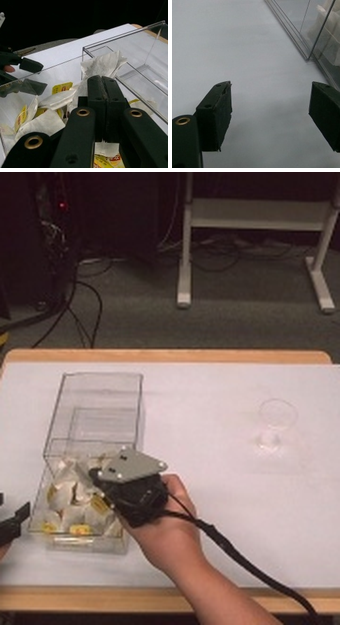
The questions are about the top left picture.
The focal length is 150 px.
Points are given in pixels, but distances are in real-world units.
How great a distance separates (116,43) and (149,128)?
0.21 metres

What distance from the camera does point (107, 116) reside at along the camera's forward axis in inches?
3.20

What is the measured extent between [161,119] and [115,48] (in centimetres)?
15.1

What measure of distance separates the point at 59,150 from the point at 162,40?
0.32 metres

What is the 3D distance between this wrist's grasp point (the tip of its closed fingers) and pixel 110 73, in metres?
0.04

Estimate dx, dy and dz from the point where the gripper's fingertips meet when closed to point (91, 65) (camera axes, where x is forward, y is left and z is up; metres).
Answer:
(0.032, 0.005, 0.024)

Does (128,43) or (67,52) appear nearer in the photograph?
(128,43)

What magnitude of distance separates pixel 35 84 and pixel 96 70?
9.7 centimetres

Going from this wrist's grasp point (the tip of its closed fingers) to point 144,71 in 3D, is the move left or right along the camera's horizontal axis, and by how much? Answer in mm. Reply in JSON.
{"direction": "right", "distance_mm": 129}

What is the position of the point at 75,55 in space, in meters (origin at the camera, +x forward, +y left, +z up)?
(0.384, 0.022, 0.073)

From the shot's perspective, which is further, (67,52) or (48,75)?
(67,52)

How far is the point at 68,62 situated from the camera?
20.5cm

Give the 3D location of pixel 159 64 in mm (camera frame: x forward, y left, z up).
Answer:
(337, -169, 45)

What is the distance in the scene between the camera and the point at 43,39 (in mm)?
1366

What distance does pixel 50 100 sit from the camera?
184 mm

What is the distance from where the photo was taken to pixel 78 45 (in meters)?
0.41

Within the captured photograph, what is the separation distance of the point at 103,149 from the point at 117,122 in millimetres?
72

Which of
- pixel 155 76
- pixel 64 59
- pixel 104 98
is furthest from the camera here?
pixel 64 59

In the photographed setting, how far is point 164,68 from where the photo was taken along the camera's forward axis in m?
0.33

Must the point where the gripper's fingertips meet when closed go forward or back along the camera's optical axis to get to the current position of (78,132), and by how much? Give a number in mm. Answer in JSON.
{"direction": "back", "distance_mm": 52}

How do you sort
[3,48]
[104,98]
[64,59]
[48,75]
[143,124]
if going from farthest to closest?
[64,59]
[3,48]
[48,75]
[104,98]
[143,124]

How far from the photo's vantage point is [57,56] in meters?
0.38

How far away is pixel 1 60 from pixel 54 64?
4.90 inches

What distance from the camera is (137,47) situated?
0.981 feet

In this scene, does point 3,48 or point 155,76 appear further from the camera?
point 155,76

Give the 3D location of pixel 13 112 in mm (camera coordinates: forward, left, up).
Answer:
(209, 96, -40)

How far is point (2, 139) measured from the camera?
132 mm
